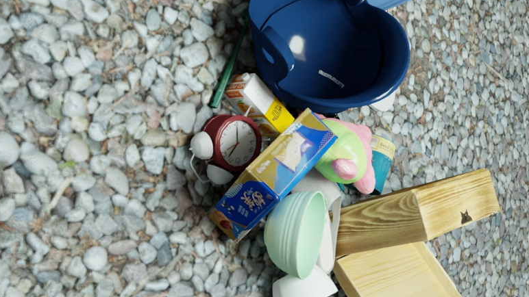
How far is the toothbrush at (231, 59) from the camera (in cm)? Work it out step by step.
Opposite edges: (248, 13), (212, 108)
Physical size across the view ~ 16.9 cm
Size in pixels = sqrt((248 - 212)**2 + (108 - 13)**2) = 102 px
Focal length ~ 630 px
Depth = focal length * physical size / size in pixels = 630 * 16.9 / 102 = 104.4 cm
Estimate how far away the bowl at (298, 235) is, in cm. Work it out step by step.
Opposite edges: (312, 191), (297, 278)
Physical size across the view ~ 14.8 cm
Size in pixels = sqrt((312 - 297)**2 + (278 - 191)**2) = 88 px
Depth = focal length * physical size / size in pixels = 630 * 14.8 / 88 = 106.0 cm
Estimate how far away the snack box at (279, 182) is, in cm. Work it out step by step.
Opposite edges: (219, 228), (323, 124)
Physical size across the view ~ 23.0 cm
Size in pixels = sqrt((323 - 219)**2 + (228 - 124)**2) = 147 px
Depth = focal length * physical size / size in pixels = 630 * 23.0 / 147 = 98.6 cm
